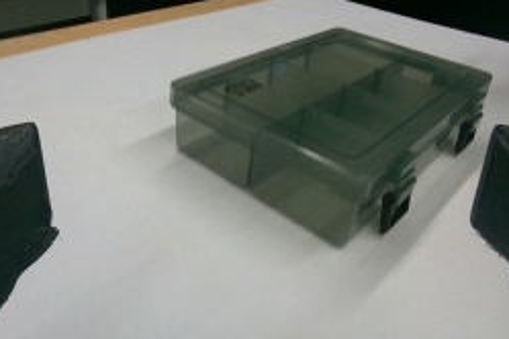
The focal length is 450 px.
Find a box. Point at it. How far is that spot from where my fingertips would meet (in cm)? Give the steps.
Where the fingertips would meet: pixel (268, 169), depth ≈ 11.2 cm
Box: pixel (326, 121), depth ≈ 25.1 cm
Ahead = object depth - fingertip depth = 25.1 - 11.2 = 13.9 cm
Right of the fingertips ≈ 4.5 cm
Down from the fingertips ≈ -2.5 cm
Total distance = sqrt(ahead^2 + right^2 + down^2) = sqrt(13.9^2 + 4.5^2 + (-2.5)^2) = 14.8 cm
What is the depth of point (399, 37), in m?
0.54
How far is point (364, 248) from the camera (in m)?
0.23
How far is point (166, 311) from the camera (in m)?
0.19
